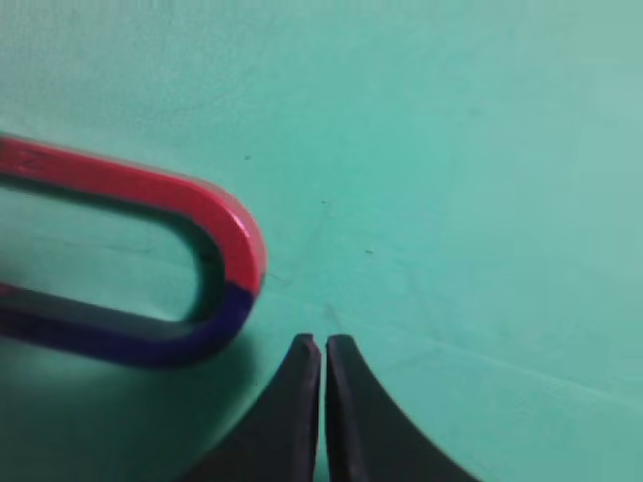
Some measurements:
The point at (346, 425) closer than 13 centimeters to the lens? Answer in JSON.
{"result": true}
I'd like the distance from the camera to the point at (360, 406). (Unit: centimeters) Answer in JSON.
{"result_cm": 8.2}
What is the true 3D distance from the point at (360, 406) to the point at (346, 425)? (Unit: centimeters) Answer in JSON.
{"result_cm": 0.6}
